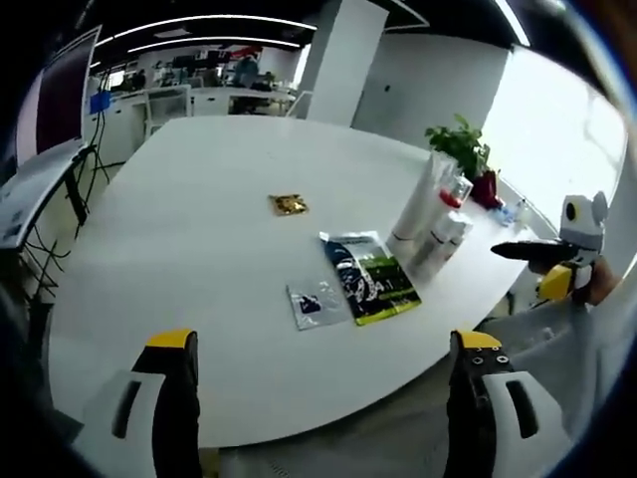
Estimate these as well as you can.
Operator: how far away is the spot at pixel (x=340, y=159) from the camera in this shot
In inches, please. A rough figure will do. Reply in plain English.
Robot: Somewhere near 26 in.
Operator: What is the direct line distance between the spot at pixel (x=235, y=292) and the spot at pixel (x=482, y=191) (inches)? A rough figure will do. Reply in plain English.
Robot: ~44 in
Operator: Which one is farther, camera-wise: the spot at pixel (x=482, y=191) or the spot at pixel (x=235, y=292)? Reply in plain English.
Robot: The spot at pixel (x=482, y=191) is deeper.
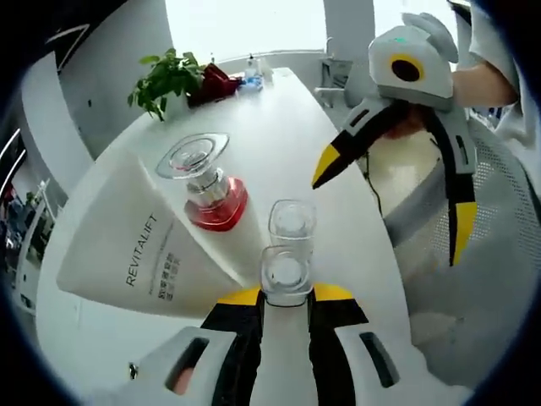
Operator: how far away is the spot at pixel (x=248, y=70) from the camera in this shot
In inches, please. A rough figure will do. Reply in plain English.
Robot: Somewhere near 28 in.
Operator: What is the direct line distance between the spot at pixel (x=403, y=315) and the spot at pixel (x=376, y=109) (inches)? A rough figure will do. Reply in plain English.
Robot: ~9 in
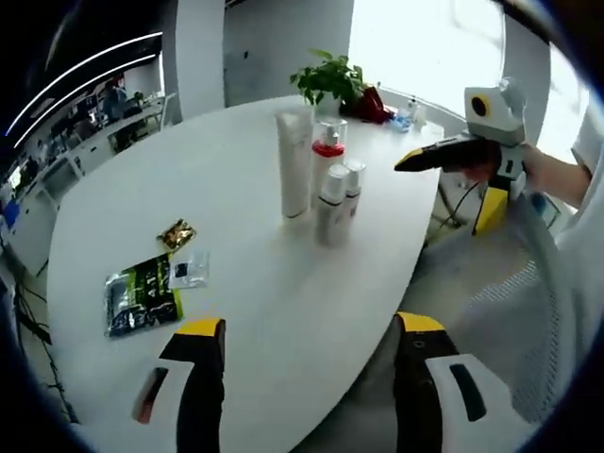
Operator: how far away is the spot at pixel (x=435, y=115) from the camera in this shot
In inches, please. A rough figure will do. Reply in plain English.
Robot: Somewhere near 61 in.
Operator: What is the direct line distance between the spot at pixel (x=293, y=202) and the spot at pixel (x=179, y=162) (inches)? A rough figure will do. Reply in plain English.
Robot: ~17 in
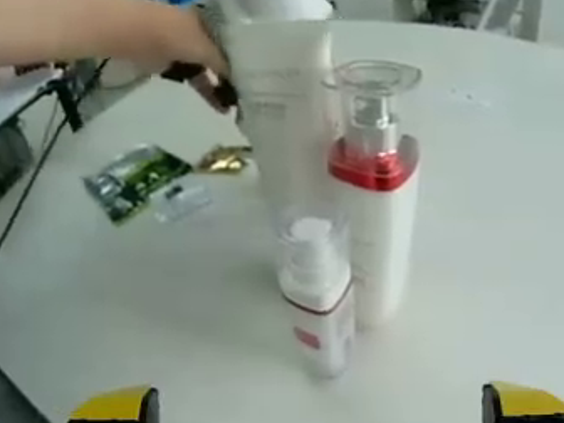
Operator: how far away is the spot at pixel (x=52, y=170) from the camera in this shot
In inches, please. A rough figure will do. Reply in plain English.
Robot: Somewhere near 21 in.
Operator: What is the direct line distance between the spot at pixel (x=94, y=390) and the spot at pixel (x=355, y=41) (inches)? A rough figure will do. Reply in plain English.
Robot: ~34 in
